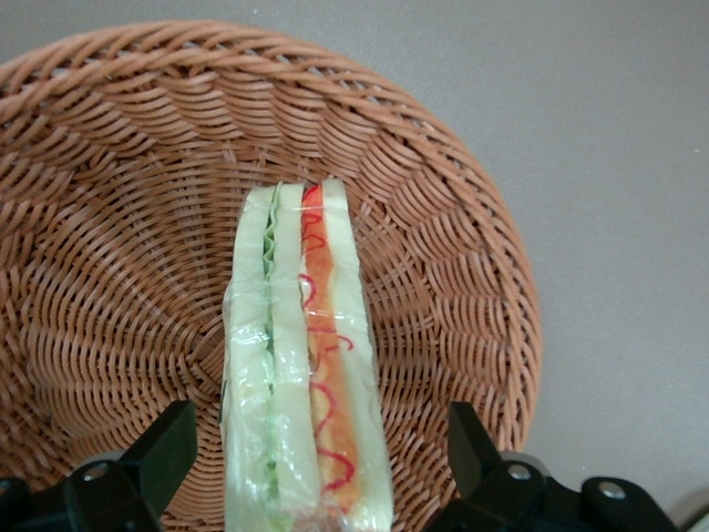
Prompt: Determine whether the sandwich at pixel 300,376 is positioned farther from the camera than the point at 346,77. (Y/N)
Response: N

